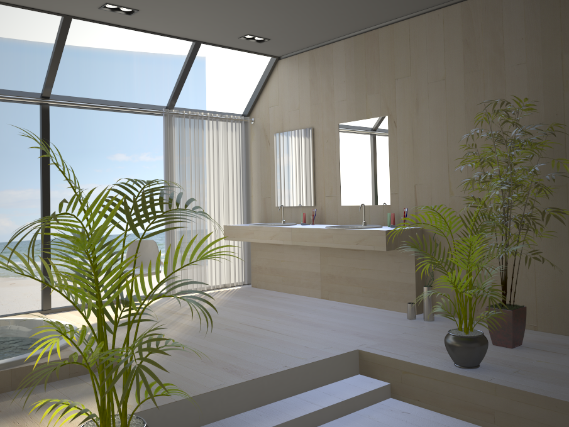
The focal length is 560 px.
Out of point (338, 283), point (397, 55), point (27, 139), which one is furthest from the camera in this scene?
point (27, 139)

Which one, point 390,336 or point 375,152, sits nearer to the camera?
point 390,336

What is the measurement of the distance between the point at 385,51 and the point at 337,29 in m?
0.55

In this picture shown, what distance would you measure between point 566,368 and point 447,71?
2611 mm

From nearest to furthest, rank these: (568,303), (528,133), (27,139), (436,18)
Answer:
(528,133) < (568,303) < (436,18) < (27,139)

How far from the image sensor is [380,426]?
3290 mm

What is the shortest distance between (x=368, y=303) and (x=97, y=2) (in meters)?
3.67

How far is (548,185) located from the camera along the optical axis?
13.9 ft

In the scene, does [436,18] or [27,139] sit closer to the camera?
[436,18]

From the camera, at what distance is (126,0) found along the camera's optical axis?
4.56 m

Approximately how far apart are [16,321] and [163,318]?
1.23 metres

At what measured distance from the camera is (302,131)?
20.5ft

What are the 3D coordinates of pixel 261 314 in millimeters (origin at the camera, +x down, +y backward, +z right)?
(931, -5198, -215)

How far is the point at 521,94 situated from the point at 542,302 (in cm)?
162

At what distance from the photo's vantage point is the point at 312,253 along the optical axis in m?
6.02

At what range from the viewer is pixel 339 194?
587 centimetres

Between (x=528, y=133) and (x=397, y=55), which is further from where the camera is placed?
(x=397, y=55)

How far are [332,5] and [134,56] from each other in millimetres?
12575

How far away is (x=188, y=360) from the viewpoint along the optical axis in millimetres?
3754

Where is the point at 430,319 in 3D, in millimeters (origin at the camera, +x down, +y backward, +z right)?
(893, -4759, 1229)

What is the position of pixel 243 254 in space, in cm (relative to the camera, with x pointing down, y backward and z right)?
(50, -689, -51)

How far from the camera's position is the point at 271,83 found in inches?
262

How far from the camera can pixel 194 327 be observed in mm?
4741
